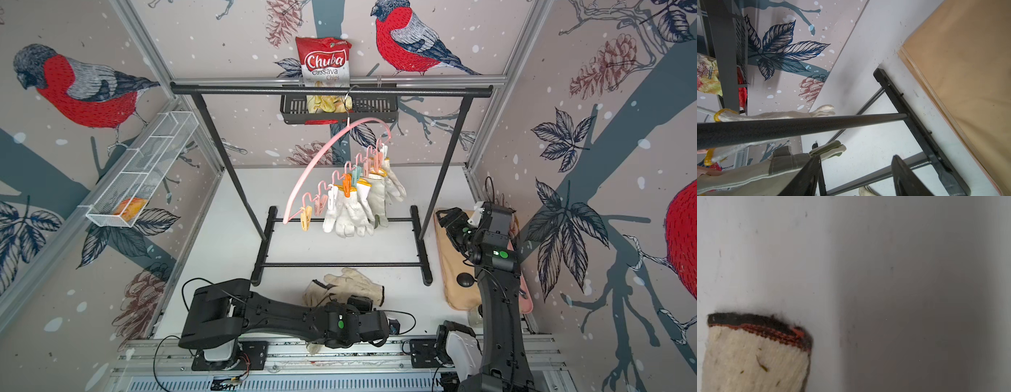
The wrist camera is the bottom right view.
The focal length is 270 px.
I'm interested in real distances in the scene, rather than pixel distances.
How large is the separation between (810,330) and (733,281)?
0.049 meters

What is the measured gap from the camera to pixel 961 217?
88mm

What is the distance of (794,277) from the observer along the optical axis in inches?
4.49

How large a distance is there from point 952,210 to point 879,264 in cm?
2.5

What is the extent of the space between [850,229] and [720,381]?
79 millimetres

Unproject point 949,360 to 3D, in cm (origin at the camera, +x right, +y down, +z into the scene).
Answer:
(3.0, 2.1, 9.2)

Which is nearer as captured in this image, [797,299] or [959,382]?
[959,382]

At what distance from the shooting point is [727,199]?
12.7cm

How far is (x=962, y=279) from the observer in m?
0.089

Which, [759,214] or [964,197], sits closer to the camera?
[964,197]

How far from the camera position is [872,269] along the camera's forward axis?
0.100 metres

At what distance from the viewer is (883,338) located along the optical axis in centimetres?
10.0

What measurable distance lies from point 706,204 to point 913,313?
113 millimetres

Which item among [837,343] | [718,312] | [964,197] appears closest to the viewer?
[964,197]

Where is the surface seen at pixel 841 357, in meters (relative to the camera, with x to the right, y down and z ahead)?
(-0.005, 0.024, 0.108)

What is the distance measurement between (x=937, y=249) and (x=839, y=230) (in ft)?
0.112

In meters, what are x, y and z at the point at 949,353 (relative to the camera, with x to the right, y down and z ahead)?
(0.030, 0.018, 0.092)

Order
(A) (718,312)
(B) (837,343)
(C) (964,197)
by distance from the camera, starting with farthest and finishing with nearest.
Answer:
(A) (718,312)
(B) (837,343)
(C) (964,197)

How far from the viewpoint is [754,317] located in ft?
0.404

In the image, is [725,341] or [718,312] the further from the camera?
[718,312]

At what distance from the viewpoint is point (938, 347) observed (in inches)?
3.65

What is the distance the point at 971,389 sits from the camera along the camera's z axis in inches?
3.53

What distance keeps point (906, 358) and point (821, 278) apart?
0.043 m
